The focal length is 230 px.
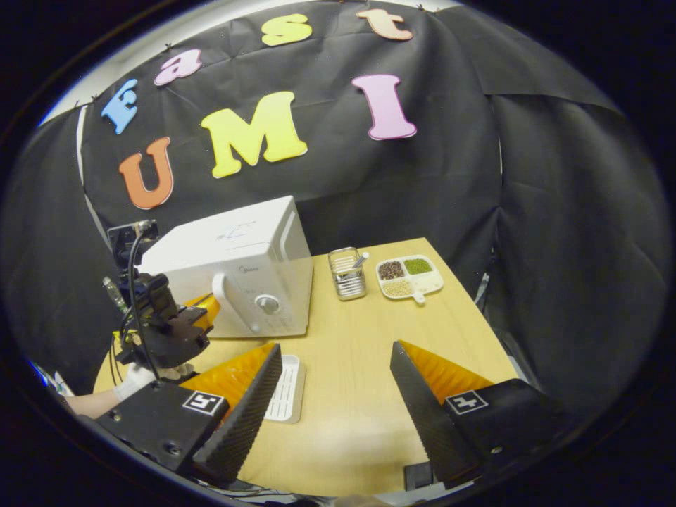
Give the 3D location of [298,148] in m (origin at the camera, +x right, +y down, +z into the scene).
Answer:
(-0.132, -0.414, 0.693)

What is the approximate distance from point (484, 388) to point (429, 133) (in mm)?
837

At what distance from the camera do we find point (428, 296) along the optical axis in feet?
1.664

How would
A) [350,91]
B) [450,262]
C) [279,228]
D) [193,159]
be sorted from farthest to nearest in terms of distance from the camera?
[450,262], [193,159], [350,91], [279,228]

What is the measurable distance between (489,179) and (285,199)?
2.533 feet

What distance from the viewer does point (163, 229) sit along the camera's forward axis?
0.769 metres

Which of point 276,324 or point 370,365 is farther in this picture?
point 276,324

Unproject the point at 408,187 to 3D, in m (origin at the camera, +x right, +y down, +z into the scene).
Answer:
(0.256, -0.269, 0.754)

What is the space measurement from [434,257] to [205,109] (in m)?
1.015

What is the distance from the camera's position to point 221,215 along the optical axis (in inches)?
22.74

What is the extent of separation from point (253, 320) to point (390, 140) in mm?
735

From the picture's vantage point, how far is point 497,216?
77.6cm

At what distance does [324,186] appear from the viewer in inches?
29.77

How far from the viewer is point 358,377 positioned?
0.357 m

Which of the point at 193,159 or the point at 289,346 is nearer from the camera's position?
the point at 289,346

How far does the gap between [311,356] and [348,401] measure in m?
0.139

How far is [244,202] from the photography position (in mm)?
782

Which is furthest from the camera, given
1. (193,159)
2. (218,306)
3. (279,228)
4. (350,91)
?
(193,159)

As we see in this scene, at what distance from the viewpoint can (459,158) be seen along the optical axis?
67.7 centimetres

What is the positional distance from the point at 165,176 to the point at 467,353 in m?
1.158

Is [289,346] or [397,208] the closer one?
[289,346]

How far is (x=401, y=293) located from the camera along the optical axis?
20.58 inches

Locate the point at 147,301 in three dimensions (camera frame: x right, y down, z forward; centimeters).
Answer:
(-23.0, 6.3, 19.3)
